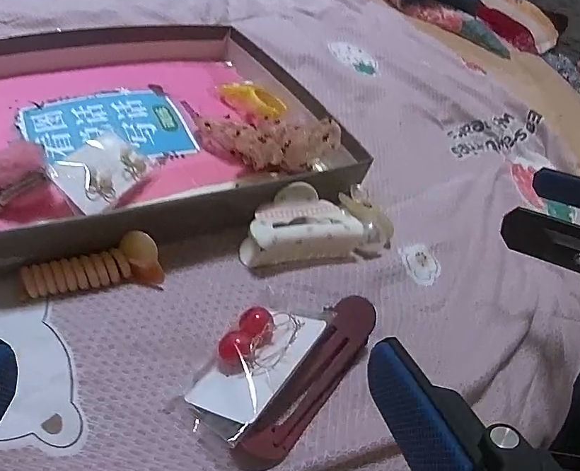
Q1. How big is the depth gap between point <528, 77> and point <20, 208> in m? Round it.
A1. approx. 0.66 m

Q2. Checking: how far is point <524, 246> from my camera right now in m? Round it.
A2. approx. 0.17 m

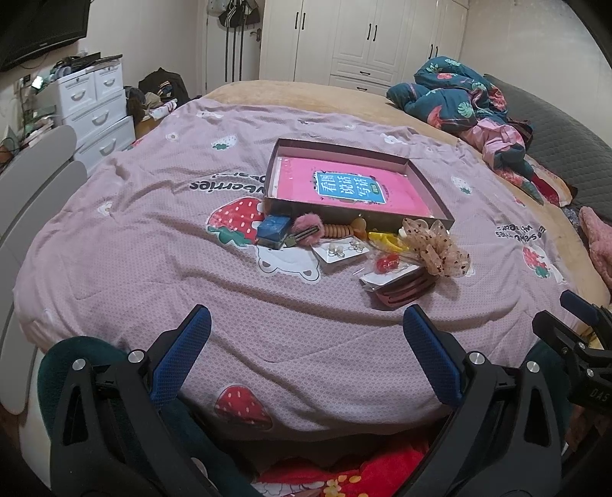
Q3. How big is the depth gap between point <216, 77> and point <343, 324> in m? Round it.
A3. approx. 2.32 m

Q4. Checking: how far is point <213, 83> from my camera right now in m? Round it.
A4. approx. 2.62 m

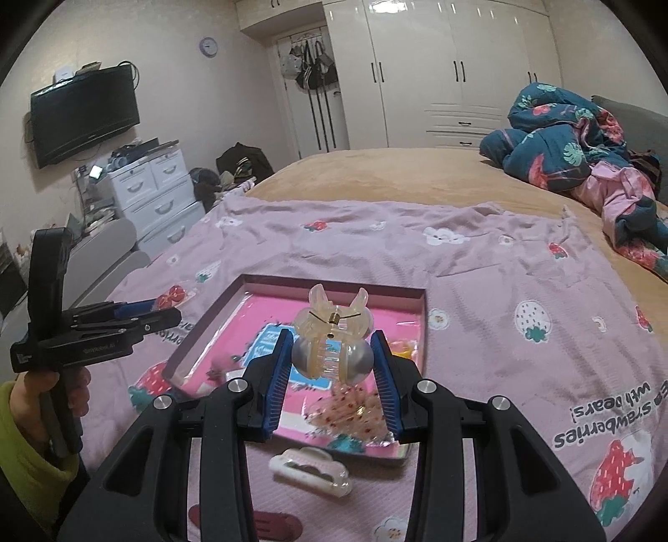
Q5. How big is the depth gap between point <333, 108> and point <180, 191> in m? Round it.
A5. approx. 1.36 m

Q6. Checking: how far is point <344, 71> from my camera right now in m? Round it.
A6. approx. 1.94 m

